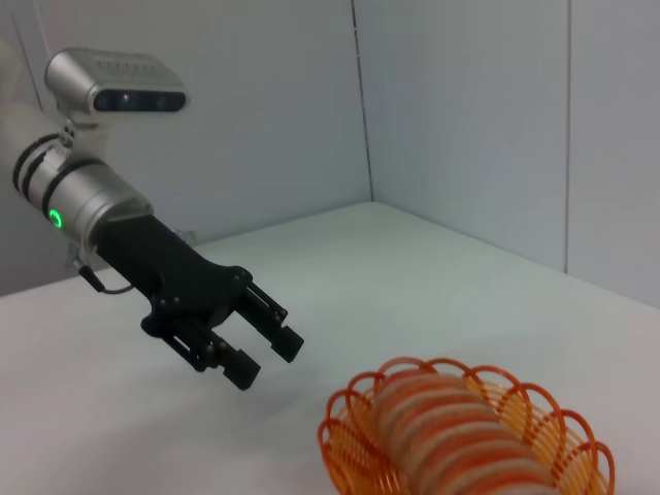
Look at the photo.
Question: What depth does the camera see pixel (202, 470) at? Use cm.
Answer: 40.4 cm

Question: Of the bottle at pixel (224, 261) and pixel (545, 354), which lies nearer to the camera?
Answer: Not in this picture

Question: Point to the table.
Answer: (361, 273)

